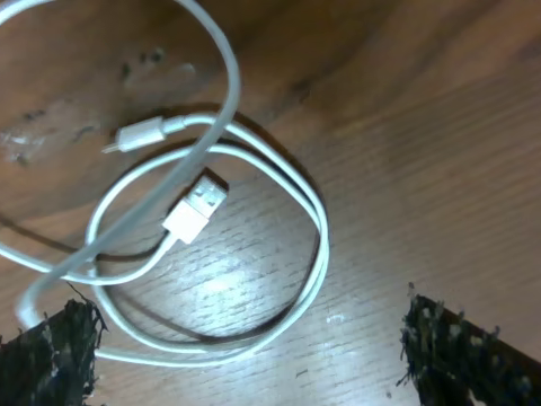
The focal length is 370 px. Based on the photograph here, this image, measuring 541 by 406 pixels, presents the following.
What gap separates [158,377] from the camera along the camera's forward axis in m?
0.171

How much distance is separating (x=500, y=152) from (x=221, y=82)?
0.107 meters

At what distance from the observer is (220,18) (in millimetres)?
123

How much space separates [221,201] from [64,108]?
0.068 m

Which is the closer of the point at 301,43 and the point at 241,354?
the point at 301,43

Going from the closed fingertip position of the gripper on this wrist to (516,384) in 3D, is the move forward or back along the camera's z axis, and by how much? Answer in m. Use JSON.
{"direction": "back", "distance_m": 0.033}

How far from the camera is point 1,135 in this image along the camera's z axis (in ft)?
0.432

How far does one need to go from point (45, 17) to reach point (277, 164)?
97mm

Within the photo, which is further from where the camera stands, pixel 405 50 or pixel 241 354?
pixel 241 354

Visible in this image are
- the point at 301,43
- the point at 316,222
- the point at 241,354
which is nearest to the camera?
the point at 301,43

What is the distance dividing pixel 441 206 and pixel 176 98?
110mm

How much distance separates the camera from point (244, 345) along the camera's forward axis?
16.7cm

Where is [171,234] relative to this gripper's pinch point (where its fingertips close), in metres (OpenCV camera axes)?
(-0.032, -0.022, 0.051)

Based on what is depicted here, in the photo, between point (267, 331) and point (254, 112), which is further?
point (267, 331)

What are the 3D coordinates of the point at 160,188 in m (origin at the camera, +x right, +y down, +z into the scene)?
(-0.044, -0.006, 0.141)

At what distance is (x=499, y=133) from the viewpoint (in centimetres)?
14.0

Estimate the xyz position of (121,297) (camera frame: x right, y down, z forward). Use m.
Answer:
(-0.066, 0.042, 0.157)

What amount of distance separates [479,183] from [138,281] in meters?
0.144

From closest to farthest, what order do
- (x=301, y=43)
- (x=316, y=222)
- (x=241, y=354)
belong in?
1. (x=301, y=43)
2. (x=316, y=222)
3. (x=241, y=354)

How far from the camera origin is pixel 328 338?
0.167 meters

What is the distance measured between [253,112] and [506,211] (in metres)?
0.107

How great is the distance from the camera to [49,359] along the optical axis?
0.082 m

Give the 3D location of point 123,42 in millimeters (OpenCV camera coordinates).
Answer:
(-52, -56, 124)

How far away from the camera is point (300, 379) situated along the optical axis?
0.174 metres

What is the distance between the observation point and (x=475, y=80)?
134 millimetres

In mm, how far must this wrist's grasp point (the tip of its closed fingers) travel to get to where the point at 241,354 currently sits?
82

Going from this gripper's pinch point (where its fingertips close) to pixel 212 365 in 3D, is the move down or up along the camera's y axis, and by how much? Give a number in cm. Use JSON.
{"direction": "down", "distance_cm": 4.2}
